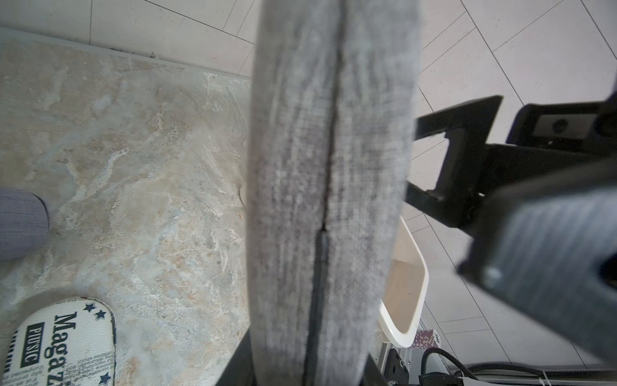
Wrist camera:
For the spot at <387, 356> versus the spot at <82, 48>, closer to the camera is the spot at <82, 48>.
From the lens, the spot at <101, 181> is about 0.257 metres away.
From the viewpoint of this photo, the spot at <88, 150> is 0.261 metres away.
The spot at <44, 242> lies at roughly 0.196 metres from the camera.
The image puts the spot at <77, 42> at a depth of 0.307 metres.
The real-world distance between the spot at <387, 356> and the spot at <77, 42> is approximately 0.754 metres.
